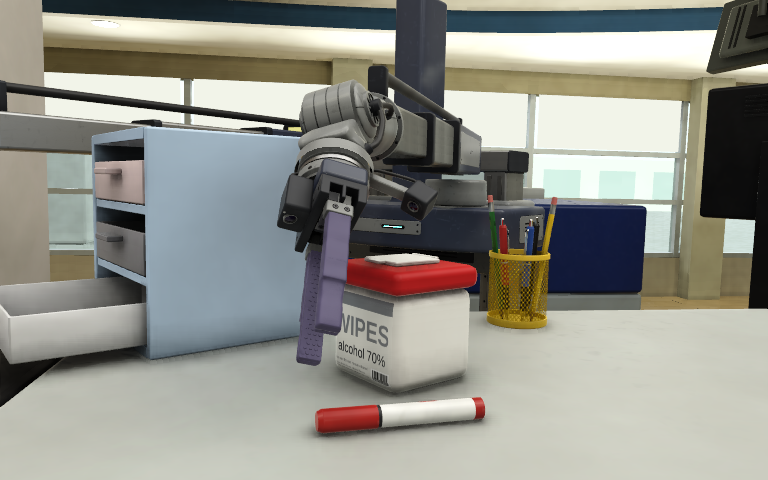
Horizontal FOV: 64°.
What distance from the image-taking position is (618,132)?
7.565 meters

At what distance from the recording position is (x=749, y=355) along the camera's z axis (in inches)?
27.93

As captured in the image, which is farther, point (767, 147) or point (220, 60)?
point (220, 60)

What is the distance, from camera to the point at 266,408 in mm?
513

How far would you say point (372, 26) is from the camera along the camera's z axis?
476.6cm

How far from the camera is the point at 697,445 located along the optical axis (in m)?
0.458

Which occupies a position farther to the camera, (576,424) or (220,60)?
(220,60)

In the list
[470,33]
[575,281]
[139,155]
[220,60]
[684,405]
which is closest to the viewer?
[684,405]

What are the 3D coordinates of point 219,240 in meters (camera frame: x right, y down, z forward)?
(-0.179, 0.001, 0.671)

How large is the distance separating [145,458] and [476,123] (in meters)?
7.152

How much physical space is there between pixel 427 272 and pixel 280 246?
0.758ft

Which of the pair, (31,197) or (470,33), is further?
(470,33)

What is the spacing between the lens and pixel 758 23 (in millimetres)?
2724

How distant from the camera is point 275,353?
0.674 meters

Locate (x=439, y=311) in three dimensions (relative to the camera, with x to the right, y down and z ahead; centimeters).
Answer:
(5.1, 6.6, 56.8)

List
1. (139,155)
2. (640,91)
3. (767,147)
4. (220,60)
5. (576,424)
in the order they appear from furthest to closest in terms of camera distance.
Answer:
(640,91), (220,60), (767,147), (139,155), (576,424)

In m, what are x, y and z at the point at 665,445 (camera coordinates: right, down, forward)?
(0.209, 0.153, 0.457)

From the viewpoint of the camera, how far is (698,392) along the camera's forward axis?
1.894 ft

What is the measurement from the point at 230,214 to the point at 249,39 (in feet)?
18.757

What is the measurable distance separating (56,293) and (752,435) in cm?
75.0

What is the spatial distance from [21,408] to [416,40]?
44.68 inches

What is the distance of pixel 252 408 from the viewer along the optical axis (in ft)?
1.680

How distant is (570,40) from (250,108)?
3.455 metres
